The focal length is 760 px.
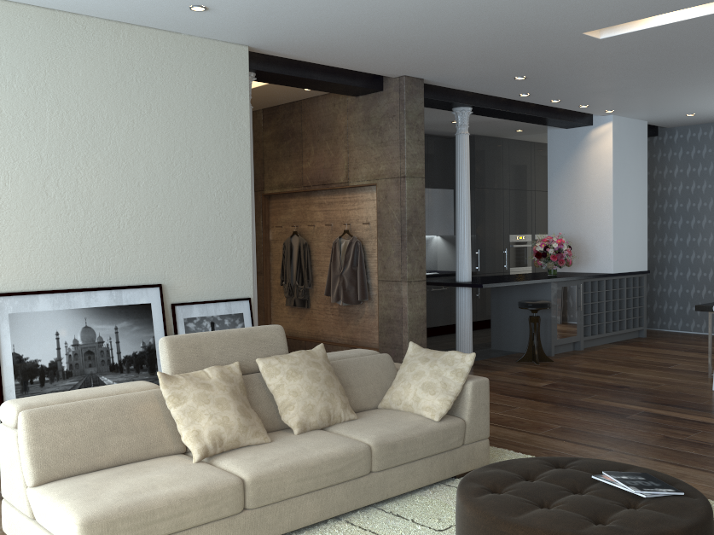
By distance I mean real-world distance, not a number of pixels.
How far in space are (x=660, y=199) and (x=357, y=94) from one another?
5862 millimetres

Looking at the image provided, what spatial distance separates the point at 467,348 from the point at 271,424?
4.72m

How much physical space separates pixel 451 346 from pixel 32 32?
666 cm

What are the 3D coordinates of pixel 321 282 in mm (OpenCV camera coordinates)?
(-400, 171, 8434)

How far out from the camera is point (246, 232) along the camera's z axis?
6055mm

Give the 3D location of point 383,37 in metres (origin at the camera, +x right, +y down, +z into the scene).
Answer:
(0.20, -1.78, 5.86)

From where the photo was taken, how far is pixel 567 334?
9300 millimetres

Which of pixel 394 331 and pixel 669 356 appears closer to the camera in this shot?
pixel 394 331

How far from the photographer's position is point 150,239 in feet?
18.0

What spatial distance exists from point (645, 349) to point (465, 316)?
2.62 metres

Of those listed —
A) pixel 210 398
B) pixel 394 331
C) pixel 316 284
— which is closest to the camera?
pixel 210 398

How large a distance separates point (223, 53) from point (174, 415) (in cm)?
322

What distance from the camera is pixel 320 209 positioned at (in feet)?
27.5

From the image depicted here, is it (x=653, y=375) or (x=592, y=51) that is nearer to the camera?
(x=592, y=51)

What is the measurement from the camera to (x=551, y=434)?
5.52m

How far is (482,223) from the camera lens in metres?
11.7

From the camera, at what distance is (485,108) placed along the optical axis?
28.2 ft

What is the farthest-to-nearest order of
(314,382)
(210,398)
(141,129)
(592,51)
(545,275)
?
1. (545,275)
2. (592,51)
3. (141,129)
4. (314,382)
5. (210,398)

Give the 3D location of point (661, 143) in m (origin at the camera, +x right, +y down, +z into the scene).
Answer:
(4.51, -1.83, 11.23)

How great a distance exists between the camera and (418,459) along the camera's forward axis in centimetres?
424

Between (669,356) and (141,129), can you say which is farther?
(669,356)

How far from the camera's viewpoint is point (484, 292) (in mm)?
11734

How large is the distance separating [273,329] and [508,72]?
13.2 ft
